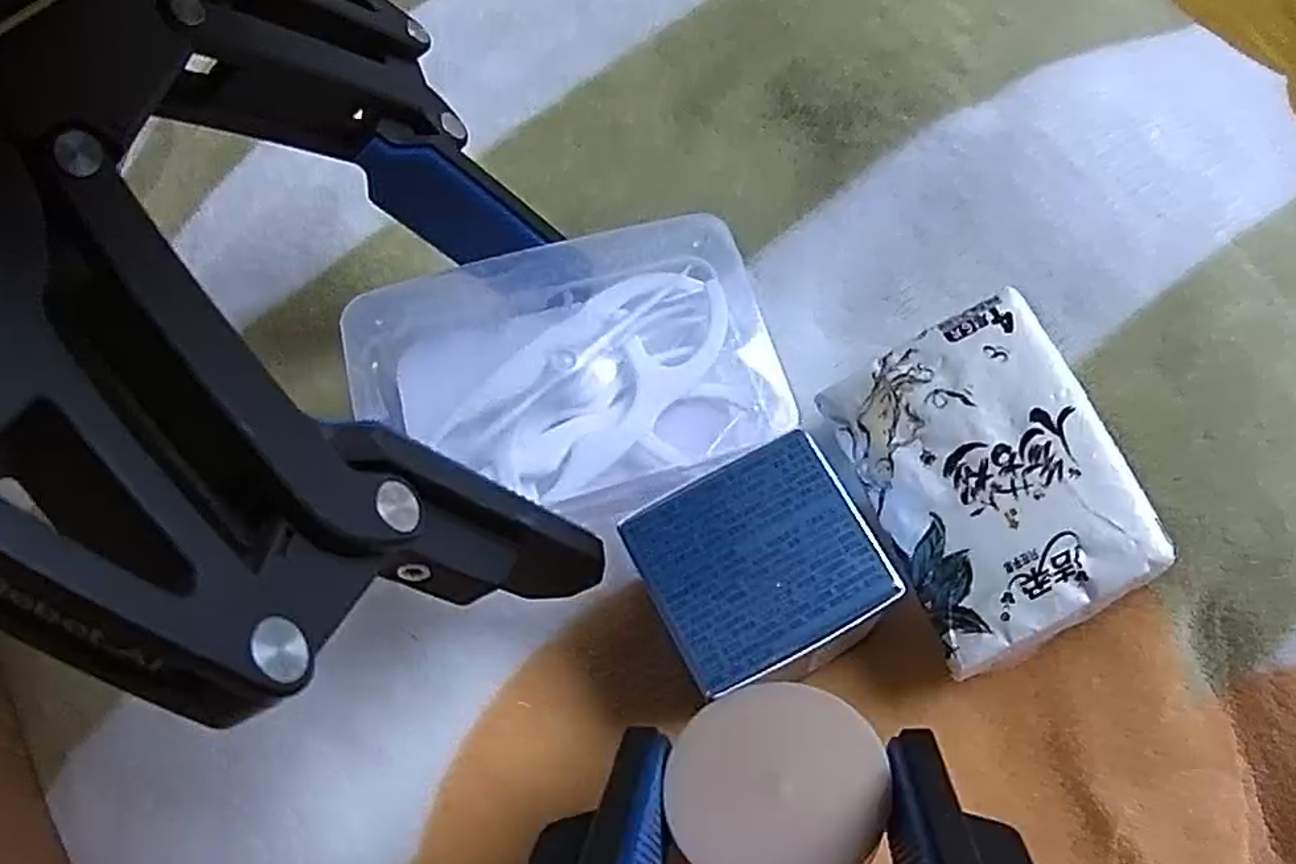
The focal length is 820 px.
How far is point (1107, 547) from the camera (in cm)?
13.2
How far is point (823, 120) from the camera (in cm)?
17.2
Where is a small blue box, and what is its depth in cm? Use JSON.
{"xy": [760, 563], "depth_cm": 12.7}
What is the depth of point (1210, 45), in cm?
19.0
